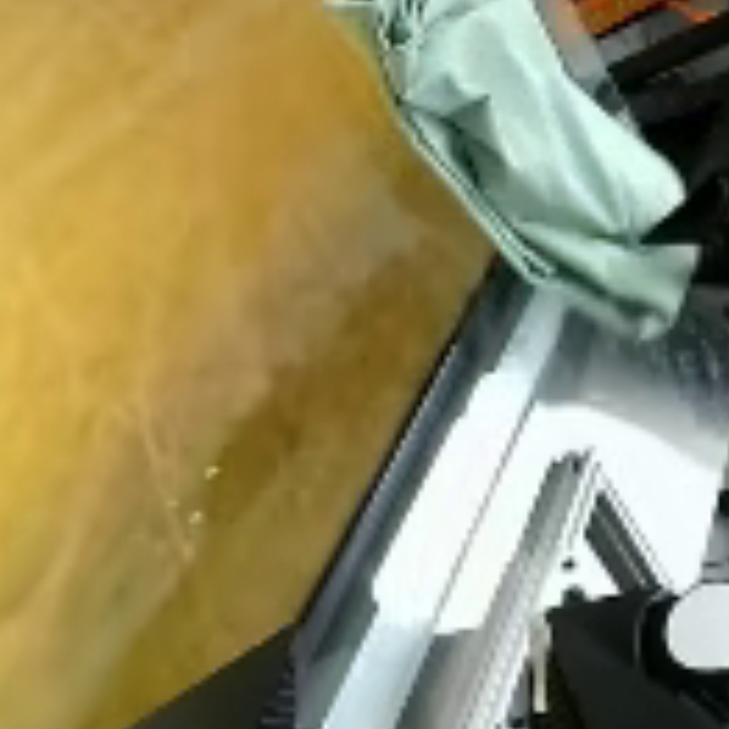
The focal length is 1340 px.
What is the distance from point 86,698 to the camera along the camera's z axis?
554 millimetres

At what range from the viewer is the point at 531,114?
0.879 metres

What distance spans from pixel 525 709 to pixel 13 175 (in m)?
0.403

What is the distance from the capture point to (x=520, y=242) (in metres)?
0.938

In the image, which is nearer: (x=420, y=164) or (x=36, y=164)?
(x=36, y=164)

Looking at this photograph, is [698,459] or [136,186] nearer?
[136,186]

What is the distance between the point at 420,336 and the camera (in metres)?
0.828

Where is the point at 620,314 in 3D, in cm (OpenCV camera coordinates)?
(19.8, -3.9, 103.5)

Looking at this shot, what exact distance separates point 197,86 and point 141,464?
218mm

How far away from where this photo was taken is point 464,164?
889 mm

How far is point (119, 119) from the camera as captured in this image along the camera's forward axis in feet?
2.182

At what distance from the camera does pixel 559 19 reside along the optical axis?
1094 millimetres

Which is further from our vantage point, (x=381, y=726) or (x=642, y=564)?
(x=642, y=564)

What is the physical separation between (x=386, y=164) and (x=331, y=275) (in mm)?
111

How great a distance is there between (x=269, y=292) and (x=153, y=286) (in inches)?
3.42

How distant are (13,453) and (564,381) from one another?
472mm

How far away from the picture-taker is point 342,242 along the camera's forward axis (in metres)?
0.787

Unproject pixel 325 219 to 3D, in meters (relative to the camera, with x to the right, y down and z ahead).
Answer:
(-0.022, -0.083, 0.779)

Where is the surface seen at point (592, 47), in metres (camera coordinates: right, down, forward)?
(0.191, -0.265, 1.133)

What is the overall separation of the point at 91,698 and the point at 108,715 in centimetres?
1.1

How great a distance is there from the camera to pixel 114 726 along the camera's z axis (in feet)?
1.841
